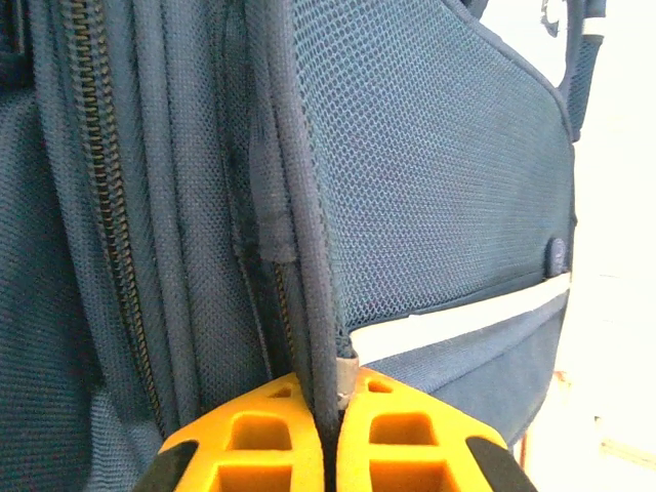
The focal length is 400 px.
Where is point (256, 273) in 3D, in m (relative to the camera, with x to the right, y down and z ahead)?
(-0.014, 0.006, 0.084)

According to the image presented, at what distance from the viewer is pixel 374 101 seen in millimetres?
97

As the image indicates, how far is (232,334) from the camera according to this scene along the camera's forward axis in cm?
8.6

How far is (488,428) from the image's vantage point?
0.214ft

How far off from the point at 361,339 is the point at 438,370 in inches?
2.06

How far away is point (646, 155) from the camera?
0.53 m

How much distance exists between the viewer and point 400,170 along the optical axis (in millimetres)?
109

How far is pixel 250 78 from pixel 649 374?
0.76 m

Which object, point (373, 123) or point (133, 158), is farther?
point (373, 123)

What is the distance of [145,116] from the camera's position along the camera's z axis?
74 millimetres

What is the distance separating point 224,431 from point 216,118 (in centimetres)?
5.7

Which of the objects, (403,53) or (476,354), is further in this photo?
(476,354)

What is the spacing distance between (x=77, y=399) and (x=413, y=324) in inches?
3.48

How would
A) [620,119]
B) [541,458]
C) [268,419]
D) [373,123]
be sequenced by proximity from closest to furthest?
[268,419] < [373,123] < [541,458] < [620,119]

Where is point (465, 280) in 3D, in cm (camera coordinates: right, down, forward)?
(5.3, 1.4, 14.9)

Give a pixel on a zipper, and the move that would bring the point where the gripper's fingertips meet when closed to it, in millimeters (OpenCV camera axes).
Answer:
[104,206], offset (-44, -42, -15)

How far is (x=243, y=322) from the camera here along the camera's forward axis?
87mm

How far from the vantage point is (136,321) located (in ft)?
0.28
